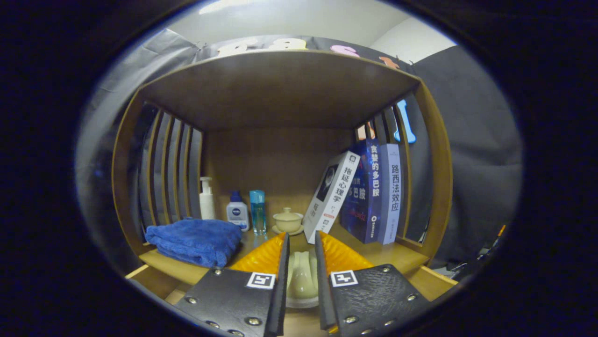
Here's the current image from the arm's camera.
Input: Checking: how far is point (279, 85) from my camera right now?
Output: 25cm
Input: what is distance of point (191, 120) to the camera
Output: 34cm
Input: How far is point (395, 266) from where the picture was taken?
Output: 18cm
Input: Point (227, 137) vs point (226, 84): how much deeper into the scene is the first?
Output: 25cm
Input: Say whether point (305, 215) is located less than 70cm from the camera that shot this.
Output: yes
